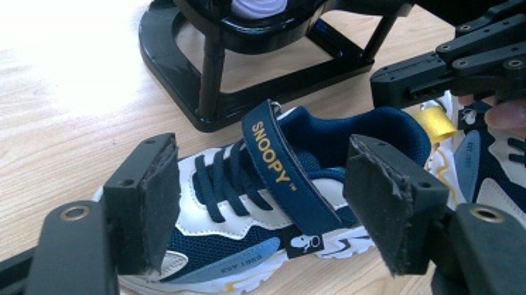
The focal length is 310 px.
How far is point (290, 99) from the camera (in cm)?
33.3
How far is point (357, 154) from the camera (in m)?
0.10
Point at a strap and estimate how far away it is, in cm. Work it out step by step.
Position in the image: (306, 206)
Opposite edges: (249, 112), (321, 234)
Size in the image = sqrt((321 - 249)^2 + (234 - 112)^2) = 142 px
True size: about 7.9 cm
Depth = focal length * true size / size in the image = 310 * 7.9 / 142 = 17.2 cm
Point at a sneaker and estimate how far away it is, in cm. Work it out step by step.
Position in the image: (266, 213)
Opposite edges: (242, 119), (291, 258)
Size in the image = sqrt((291 - 242)^2 + (258 - 119)^2) = 147 px
True size: about 8.6 cm
Depth = focal length * true size / size in the image = 310 * 8.6 / 147 = 18.1 cm
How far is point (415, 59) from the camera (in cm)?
18.7
